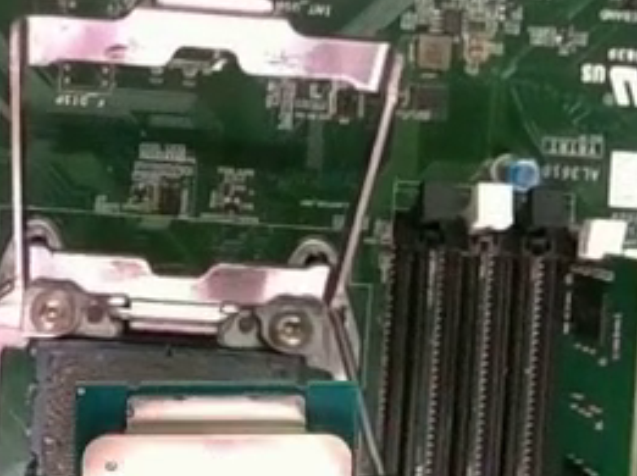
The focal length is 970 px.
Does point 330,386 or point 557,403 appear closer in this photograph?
point 330,386

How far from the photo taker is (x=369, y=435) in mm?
199

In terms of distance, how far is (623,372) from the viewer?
0.182 meters

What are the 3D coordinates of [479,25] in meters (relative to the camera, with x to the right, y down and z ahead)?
(0.033, -0.044, 0.202)

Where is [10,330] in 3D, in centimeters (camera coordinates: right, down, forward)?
(-6.0, 1.8, 18.5)

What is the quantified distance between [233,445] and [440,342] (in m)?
0.062

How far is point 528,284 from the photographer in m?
0.202

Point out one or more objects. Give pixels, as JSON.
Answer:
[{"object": "cpu cover", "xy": [206, 40]}]

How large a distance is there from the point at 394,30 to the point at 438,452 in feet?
0.276

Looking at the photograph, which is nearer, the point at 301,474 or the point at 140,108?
the point at 301,474

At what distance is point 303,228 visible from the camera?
198 millimetres

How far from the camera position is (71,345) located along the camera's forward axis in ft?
0.611

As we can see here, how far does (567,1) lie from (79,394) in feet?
0.414

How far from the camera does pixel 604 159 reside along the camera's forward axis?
0.209m

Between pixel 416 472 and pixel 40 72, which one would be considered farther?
pixel 416 472

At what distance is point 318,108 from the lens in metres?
0.196

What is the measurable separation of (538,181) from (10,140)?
0.103 metres

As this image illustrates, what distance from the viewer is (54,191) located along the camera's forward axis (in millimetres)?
187
